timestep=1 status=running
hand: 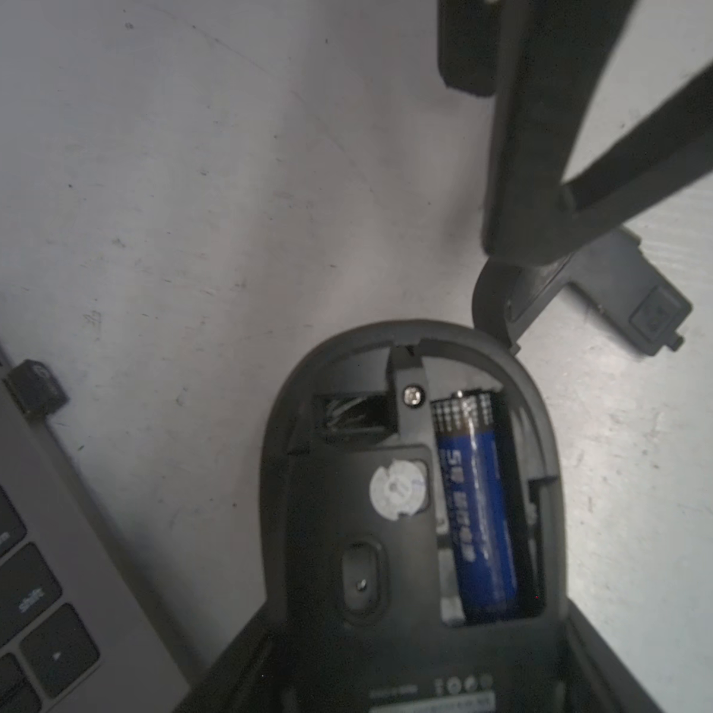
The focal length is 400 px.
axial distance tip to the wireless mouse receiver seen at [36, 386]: 39 mm
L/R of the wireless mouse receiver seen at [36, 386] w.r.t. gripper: left
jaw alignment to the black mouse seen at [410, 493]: right by 6 mm / up by 29 mm
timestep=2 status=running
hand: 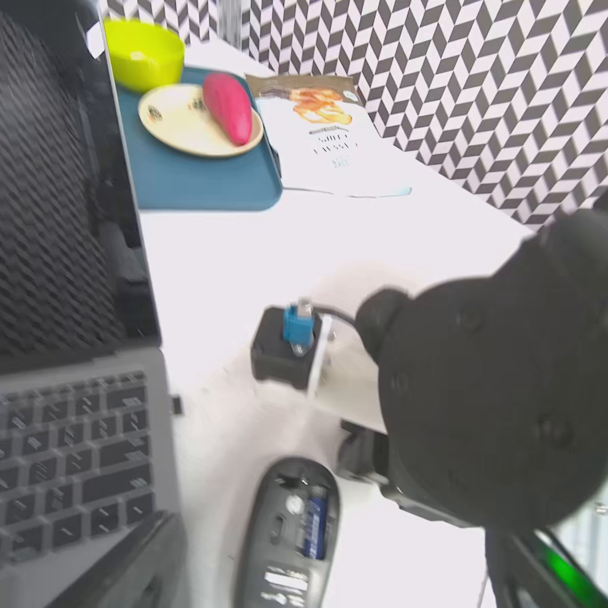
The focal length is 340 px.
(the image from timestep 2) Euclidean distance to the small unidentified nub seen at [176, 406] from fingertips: 188 mm
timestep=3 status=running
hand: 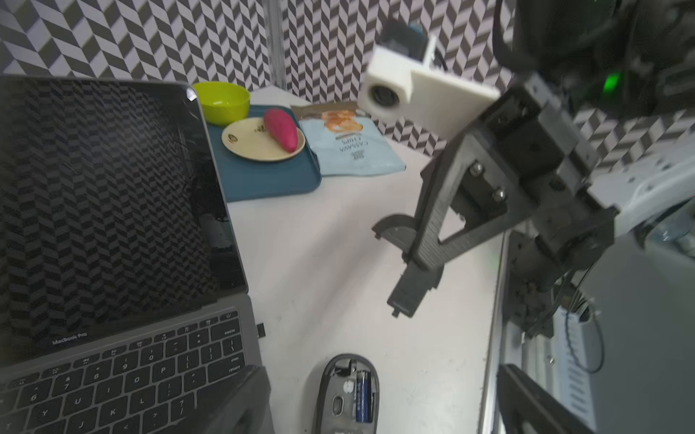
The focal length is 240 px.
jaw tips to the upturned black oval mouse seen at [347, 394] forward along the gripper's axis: 80 mm
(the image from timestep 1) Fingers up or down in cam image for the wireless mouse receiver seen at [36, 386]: up
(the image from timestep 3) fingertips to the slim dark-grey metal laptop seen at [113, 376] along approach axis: 75 mm
